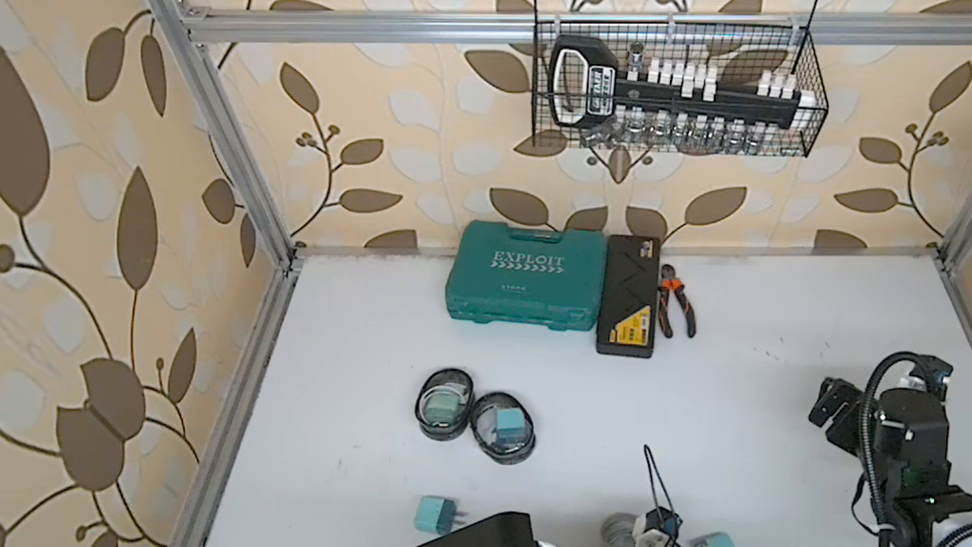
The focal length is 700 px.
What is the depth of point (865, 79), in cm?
100.8
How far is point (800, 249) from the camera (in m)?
1.27
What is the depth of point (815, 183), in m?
1.16
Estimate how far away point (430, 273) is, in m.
1.21
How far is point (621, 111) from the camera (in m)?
0.89
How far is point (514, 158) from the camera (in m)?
1.11
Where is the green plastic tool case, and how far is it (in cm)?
(498, 273), 114.2 cm
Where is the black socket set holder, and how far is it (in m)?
(588, 82), 0.856 m
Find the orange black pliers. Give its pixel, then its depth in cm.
(671, 288), 116.9 cm
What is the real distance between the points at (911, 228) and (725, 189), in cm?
35.7
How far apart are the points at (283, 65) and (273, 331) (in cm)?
41.4
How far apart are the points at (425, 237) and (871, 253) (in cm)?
79.8
